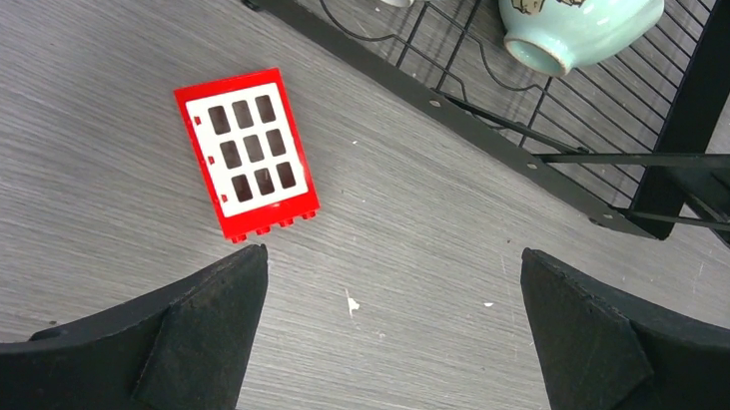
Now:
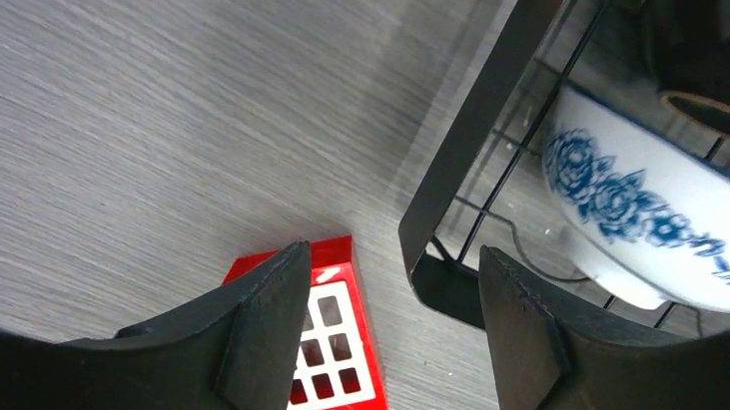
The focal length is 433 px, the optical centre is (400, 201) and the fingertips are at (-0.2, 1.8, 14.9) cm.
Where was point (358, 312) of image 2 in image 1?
[287, 109]
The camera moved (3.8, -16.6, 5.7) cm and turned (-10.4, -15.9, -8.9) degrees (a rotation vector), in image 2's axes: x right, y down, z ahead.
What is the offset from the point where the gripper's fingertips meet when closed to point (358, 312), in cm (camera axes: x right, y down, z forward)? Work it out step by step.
Same point in image 1: (287, 109)
Lens distortion: small
Without the rotation = (287, 109) rotated by (10.4, 15.9, 8.9) degrees = (429, 19)
Disparity in y = 19 - 312 = -293 px
Pixels from centre = 19 - 201 = -182 px
Depth = (focal length × move down - pixels from centre × move ahead) / disparity = (433 × (-16.6) - (-182) × 5.7) / (-293) = (-7187.8 - (-1037.4)) / (-293) = -6150.4 / (-293) = 21.0 cm
Right of the camera = (x - centre x) × depth / focal length = (358 - 400) × 21.0 / 433 = -2.0 cm
Down from the camera = (y - centre y) × depth / focal length = (312 - 201) × 21.0 / 433 = 5.4 cm
From the fingertips = (right, down, depth) - fingertips = (-2.0, 5.4, 21.0) - (-0.2, 1.8, 14.9) = (-1.8, 3.6, 6.1) cm
Between the fingers? no
